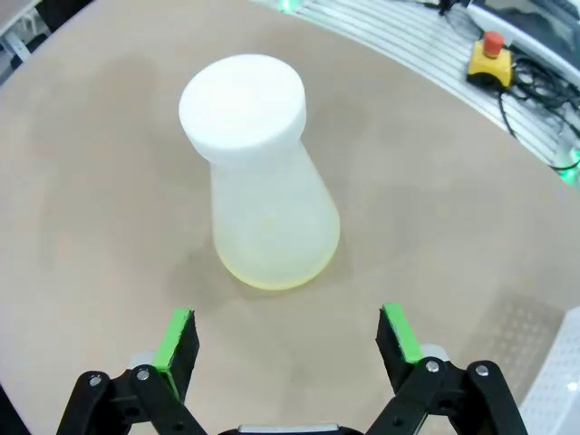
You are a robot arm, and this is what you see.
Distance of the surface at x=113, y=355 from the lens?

The camera sees the surface at x=113, y=355 at a depth of 253 mm.

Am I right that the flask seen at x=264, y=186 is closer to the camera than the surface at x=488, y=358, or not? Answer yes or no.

yes

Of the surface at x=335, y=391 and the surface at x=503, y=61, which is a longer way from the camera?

Of the surface at x=335, y=391 and the surface at x=503, y=61, the more distant from the viewpoint is the surface at x=503, y=61.

